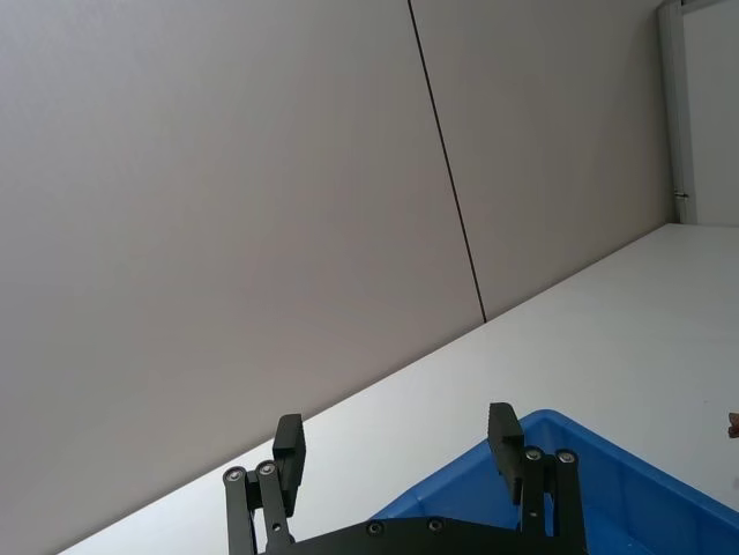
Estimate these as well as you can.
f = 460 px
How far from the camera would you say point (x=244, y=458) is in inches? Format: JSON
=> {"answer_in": 19.8}
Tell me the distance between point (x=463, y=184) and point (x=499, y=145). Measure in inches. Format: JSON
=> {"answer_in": 3.1}
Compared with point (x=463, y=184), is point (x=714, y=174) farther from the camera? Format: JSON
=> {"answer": true}
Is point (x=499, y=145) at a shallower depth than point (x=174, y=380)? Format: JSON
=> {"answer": false}
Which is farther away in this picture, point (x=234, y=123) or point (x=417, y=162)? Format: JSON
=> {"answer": "point (x=417, y=162)"}
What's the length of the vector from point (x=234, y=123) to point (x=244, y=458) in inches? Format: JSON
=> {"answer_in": 14.2}
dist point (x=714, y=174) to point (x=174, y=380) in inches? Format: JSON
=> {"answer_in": 32.0}
